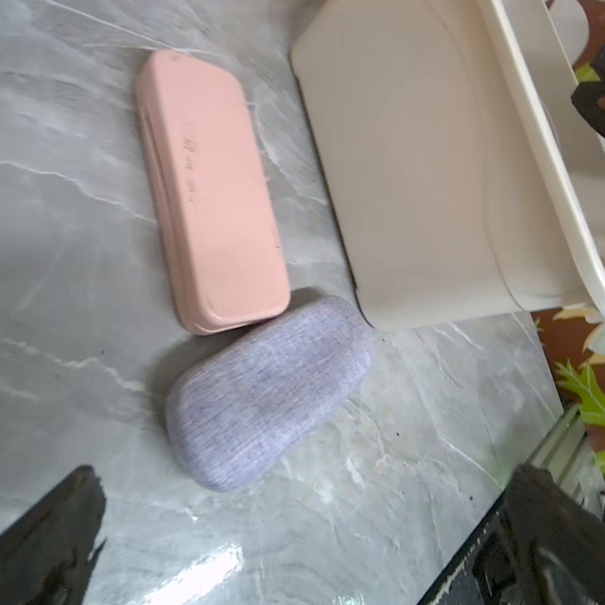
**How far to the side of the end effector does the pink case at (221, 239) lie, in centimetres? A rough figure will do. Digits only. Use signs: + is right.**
-5

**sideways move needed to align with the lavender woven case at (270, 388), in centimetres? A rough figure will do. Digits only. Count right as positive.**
-2

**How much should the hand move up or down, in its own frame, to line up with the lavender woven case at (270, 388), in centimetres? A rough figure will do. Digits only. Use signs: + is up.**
-8

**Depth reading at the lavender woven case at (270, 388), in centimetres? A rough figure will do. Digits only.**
23

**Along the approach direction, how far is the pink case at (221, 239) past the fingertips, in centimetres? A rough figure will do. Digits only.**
15

